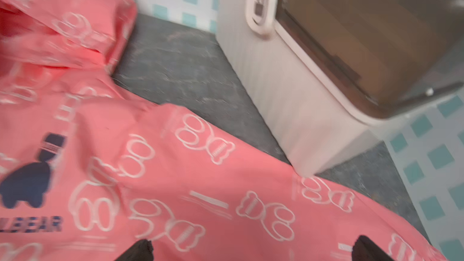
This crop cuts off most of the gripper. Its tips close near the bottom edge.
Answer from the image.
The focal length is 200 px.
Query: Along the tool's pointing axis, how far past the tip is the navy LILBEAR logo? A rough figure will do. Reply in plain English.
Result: Around 77 millimetres forward.
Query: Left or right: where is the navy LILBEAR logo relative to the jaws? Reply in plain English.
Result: The navy LILBEAR logo? left.
